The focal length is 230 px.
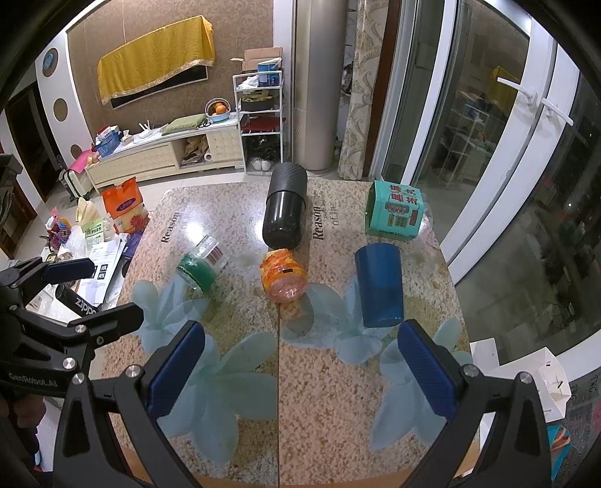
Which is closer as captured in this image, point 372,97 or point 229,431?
point 229,431

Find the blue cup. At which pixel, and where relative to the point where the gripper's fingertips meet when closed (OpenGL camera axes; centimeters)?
[379, 285], offset (10.9, -0.6, -18.5)

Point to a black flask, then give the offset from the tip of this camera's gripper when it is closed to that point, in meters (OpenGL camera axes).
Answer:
(286, 207), offset (-0.029, 0.119, -0.257)

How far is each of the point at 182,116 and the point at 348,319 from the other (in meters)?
2.201

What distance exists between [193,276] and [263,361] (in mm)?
164

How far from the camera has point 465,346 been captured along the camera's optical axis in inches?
12.18

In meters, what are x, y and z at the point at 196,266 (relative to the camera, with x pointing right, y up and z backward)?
(-0.160, -0.017, -0.324)

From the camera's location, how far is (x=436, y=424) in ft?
0.779

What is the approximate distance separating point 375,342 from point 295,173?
1.117 ft

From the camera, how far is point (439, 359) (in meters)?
0.075

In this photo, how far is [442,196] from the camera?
1716mm

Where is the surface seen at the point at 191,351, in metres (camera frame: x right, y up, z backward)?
(-0.053, -0.046, -0.095)

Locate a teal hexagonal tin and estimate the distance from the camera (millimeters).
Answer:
(394,210), 368 millimeters

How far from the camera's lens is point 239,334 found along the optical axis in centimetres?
32.8

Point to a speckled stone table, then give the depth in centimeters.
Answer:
(323, 413), 26.3 centimeters

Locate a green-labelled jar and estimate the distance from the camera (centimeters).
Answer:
(199, 268), 32.6 centimeters

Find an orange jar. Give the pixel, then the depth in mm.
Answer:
(284, 276), 314 mm

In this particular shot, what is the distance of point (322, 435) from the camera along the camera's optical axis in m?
0.244

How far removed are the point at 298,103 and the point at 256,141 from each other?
49.7cm

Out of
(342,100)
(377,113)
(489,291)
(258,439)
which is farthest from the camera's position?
(342,100)

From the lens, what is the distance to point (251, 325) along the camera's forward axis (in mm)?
338

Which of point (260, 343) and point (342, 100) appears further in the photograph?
point (342, 100)

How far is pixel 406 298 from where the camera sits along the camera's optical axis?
367mm
